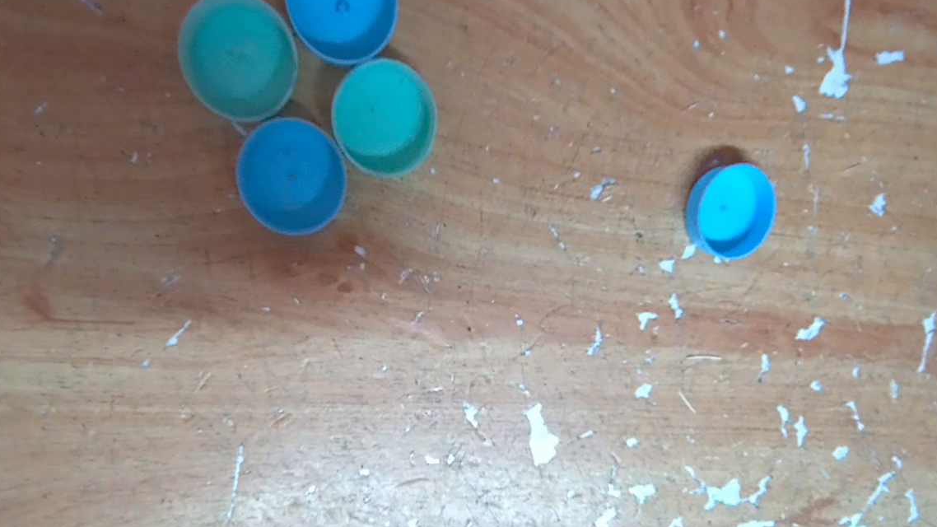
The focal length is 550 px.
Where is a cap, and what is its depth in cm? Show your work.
Pixel: (729, 211)
Edges: (722, 166), (740, 258)
Apparent size = sqrt((740 - 722)**2 + (258 - 166)**2) = 94 px
Physical size ~ 2.7 cm
Depth = focal length * physical size / apparent size = 550 * 2.7 / 94 = 15.8 cm
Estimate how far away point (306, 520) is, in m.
0.167
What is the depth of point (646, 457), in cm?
18.8
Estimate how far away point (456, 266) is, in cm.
16.0
